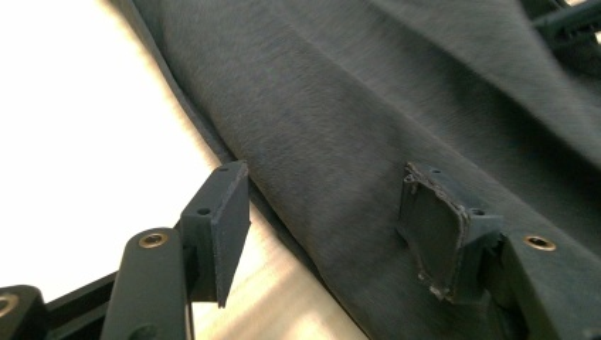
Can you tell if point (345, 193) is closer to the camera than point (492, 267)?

No.

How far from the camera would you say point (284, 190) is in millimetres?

142 mm.

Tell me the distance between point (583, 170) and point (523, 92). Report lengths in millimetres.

48 mm.

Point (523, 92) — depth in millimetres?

164 mm.

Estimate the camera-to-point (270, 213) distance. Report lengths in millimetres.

152 mm.

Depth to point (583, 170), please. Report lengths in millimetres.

147 mm.

